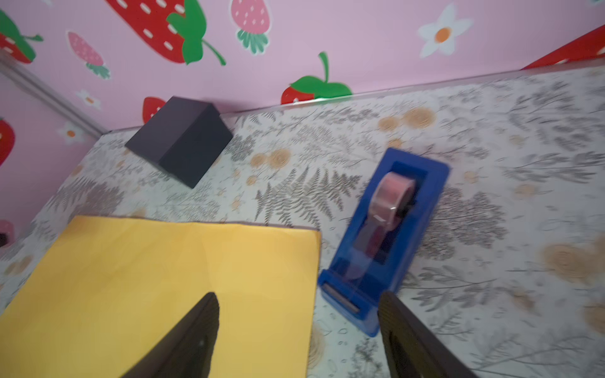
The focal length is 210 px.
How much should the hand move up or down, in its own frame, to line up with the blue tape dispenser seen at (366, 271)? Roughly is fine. Move 0.05 metres down.
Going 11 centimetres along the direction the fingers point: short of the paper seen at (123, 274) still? Yes
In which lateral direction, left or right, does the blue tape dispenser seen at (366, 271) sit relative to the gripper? Right for the blue tape dispenser seen at (366, 271).
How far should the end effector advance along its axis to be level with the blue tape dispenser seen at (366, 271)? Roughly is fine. Still 0.07 metres.
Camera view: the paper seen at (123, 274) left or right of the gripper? Hmm, left.
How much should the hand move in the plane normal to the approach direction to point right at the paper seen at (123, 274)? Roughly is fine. Go 0.28 metres left and 0.18 metres down.
